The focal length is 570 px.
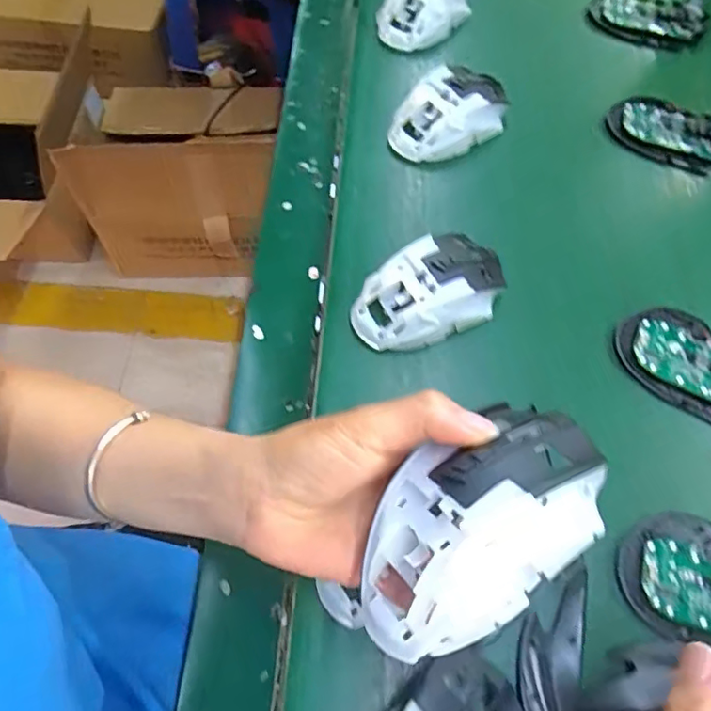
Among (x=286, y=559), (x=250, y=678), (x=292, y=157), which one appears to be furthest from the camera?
(x=292, y=157)

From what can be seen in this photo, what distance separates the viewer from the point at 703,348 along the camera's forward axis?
1.321 ft

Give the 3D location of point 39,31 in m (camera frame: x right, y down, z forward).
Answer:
(-0.684, -0.703, 1.234)

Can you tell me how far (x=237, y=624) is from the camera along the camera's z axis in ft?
1.044

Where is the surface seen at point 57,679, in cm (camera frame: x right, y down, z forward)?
(-13.1, 14.3, 25.1)

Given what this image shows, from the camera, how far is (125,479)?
279 mm

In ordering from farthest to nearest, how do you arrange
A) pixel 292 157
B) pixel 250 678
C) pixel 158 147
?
pixel 158 147, pixel 292 157, pixel 250 678

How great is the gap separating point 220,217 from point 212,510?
2.916 feet

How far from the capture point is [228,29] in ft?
4.289

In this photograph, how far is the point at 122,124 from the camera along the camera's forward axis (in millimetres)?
1289

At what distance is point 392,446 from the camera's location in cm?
23.6

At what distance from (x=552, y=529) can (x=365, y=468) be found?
0.077m

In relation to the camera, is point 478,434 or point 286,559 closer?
point 478,434

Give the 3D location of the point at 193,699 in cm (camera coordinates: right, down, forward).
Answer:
(-8.7, 18.5, 30.6)

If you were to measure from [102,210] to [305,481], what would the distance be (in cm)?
98.5

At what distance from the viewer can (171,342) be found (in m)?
1.205

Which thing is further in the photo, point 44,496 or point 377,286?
point 377,286

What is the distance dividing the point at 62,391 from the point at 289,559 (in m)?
0.161

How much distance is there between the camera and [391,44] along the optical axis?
526mm

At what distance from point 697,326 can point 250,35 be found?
4.095 ft

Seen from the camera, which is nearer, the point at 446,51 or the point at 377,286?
the point at 377,286

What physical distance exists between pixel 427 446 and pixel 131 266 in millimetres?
1114

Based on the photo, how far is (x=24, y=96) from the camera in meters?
1.089
